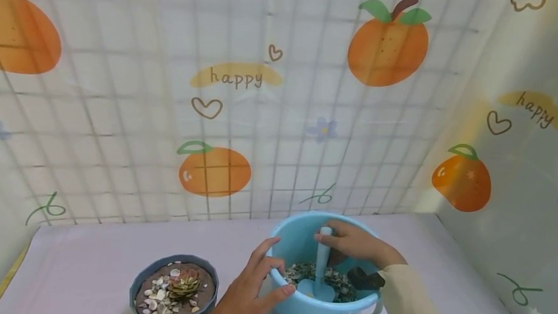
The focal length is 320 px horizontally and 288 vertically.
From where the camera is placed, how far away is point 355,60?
571 mm

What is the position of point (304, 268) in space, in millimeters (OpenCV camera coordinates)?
(54, 267, 674)

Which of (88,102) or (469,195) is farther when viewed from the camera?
(469,195)

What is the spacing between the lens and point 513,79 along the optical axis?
59.5cm

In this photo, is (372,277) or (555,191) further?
(555,191)

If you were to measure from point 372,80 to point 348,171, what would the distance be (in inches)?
10.17

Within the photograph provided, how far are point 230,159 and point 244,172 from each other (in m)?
0.06

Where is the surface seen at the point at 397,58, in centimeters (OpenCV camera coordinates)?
(21.8, -20.0, 57.8)

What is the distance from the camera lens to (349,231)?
536 millimetres

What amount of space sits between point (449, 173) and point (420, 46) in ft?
1.24

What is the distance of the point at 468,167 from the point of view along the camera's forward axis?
0.74 m

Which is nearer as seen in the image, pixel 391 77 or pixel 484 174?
pixel 391 77

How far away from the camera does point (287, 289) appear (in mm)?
453

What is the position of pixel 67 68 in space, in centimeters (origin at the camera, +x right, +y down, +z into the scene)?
(-34.3, -15.9, 53.4)

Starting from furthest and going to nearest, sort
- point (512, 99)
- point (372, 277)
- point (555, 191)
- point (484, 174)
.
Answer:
point (484, 174) > point (512, 99) > point (555, 191) > point (372, 277)

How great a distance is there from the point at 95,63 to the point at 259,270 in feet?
1.49

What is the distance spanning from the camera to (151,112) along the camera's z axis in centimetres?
60.4

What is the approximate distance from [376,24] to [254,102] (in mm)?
260

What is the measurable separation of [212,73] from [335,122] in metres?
0.27

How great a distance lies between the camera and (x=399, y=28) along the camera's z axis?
0.54 metres

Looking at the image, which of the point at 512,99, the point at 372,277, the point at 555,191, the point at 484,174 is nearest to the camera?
the point at 372,277

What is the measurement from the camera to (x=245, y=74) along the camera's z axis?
1.876ft

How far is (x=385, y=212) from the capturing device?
0.89 metres
